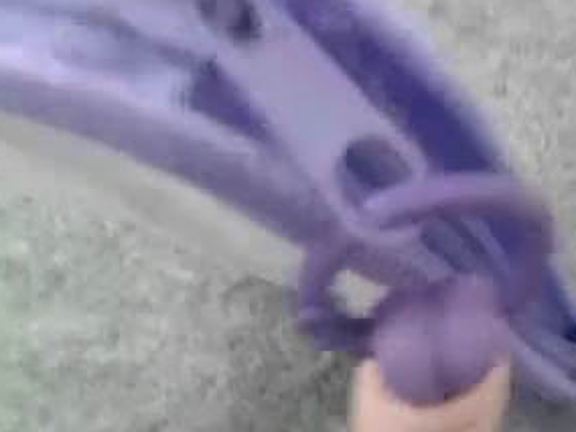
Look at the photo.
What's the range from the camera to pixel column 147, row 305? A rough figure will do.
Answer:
about 281 mm
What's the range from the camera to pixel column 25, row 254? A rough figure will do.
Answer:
about 302 mm
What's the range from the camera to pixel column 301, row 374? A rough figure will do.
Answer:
about 257 mm
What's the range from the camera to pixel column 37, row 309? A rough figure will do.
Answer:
about 286 mm
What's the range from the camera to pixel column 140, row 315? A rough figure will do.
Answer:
about 279 mm
